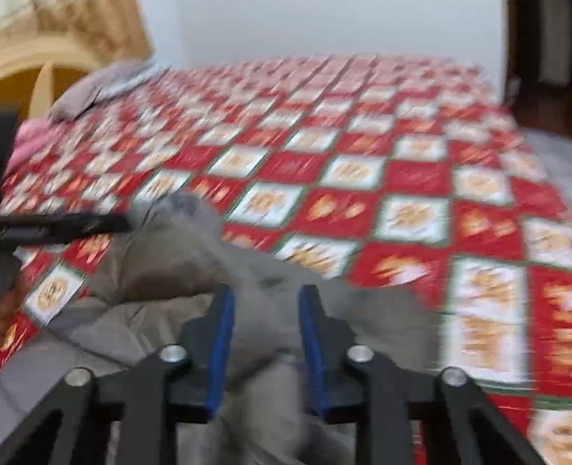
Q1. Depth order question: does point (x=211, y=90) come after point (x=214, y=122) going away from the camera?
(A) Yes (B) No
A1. A

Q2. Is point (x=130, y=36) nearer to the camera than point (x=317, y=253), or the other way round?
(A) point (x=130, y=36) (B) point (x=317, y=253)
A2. B

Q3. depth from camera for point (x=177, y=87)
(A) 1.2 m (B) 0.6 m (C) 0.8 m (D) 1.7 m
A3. A

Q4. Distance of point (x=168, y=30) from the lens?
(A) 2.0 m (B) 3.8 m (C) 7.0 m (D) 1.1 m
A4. A

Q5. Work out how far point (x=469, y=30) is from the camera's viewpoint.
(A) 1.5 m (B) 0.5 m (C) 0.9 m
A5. A

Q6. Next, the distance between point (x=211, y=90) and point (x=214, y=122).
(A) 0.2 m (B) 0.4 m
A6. B

